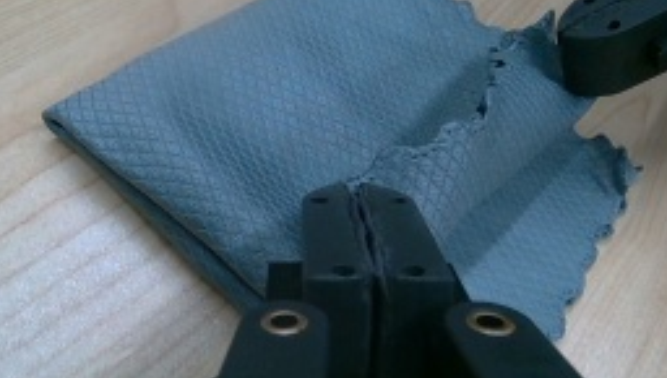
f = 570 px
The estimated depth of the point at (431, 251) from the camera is 8.3 cm.
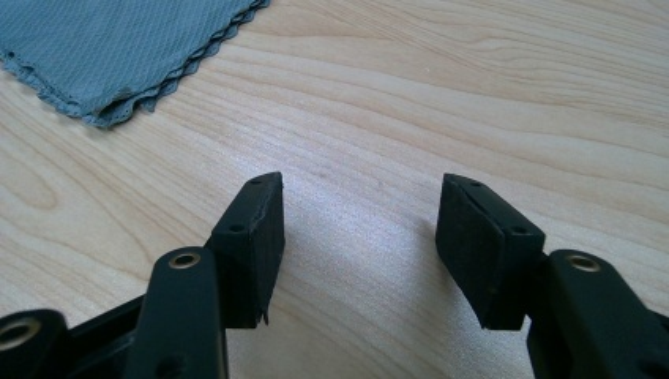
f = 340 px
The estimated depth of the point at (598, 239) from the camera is 10.8 cm.
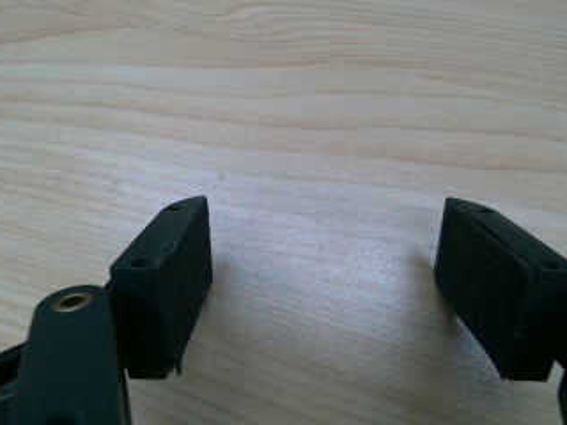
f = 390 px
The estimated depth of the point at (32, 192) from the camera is 12.1 cm.
